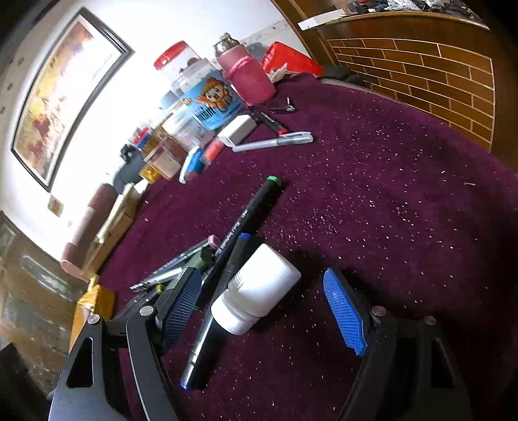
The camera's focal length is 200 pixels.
**Question:** In this image, is the small white pill bottle seen at x=259, y=288 narrower than 0.8 inches? (Y/N)
**Answer:** N.

**Question:** What's the depth of the small white pill bottle seen at x=259, y=288 in this frame? No need to be exact. Reply in plain English.
**Answer:** Its depth is about 4 inches.

**Question:** Would you say the silver pen seen at x=272, y=142 or the blue-labelled jar seen at x=207, y=94 is farther from the camera? Reply in plain English.
**Answer:** The blue-labelled jar, by depth.

